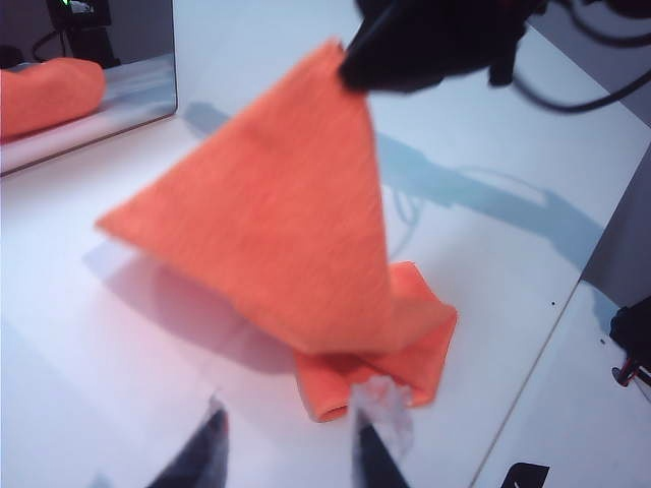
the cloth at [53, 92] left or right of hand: Left.
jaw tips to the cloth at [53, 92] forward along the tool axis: 223 millimetres.
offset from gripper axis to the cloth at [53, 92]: Left by 162 millimetres, up by 25 millimetres.
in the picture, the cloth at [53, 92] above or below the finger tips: Above.
